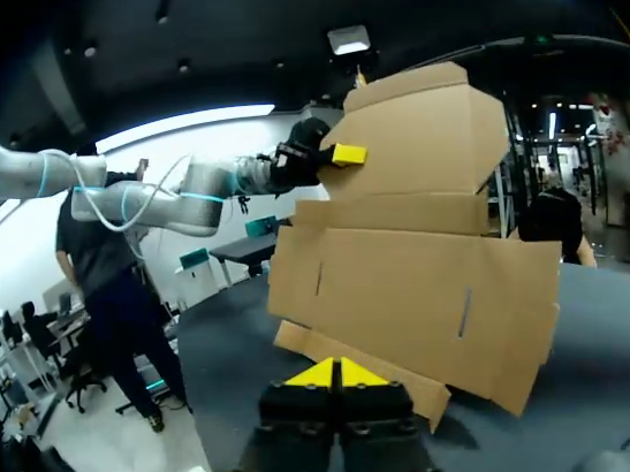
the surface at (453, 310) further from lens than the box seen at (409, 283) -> no
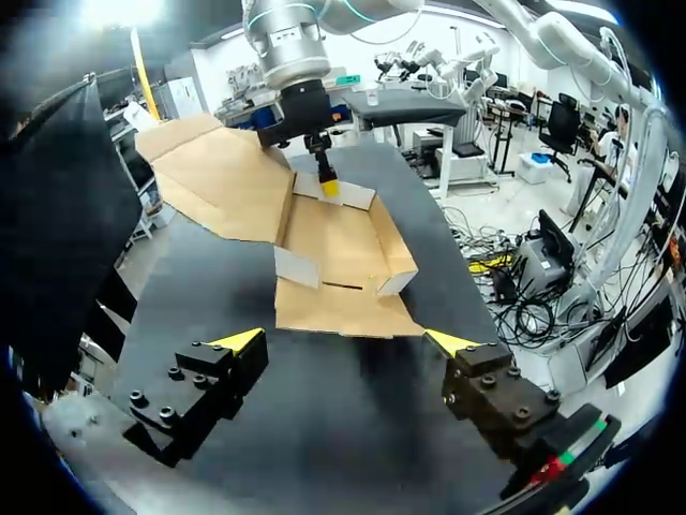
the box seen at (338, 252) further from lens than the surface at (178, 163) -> yes
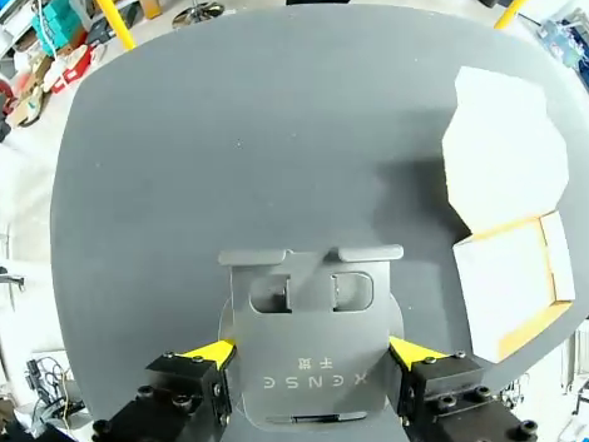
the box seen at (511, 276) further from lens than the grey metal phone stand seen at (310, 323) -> yes
